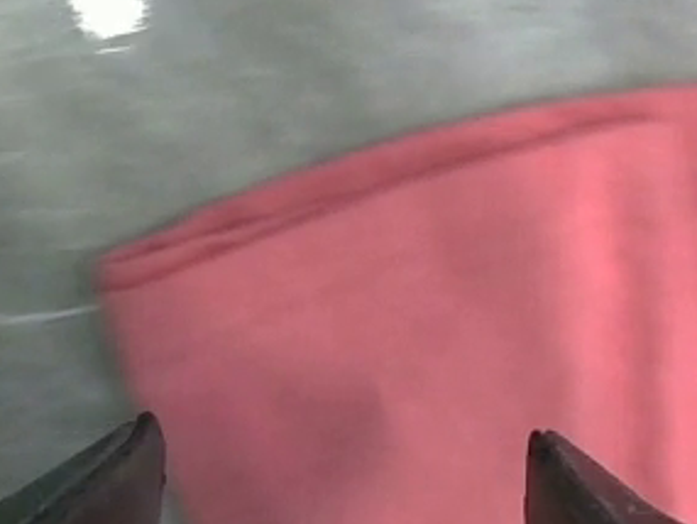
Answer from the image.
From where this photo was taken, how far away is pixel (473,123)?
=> As far as I can tell, pixel (473,123) is 19.6 cm from the camera.
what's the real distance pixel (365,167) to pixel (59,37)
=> The actual distance between pixel (365,167) and pixel (59,37) is close to 6.0 cm.
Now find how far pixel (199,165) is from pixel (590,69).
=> The actual distance between pixel (590,69) and pixel (199,165) is close to 8.7 cm.
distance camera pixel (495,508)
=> The depth of pixel (495,508) is 22.2 cm.
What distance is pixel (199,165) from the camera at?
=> The camera sees pixel (199,165) at a depth of 17.7 cm.
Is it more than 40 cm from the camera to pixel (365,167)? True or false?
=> false
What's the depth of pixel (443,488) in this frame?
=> The distance from the camera to pixel (443,488) is 21.5 cm.
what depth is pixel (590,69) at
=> Seen from the camera, pixel (590,69) lies at a depth of 20.6 cm.
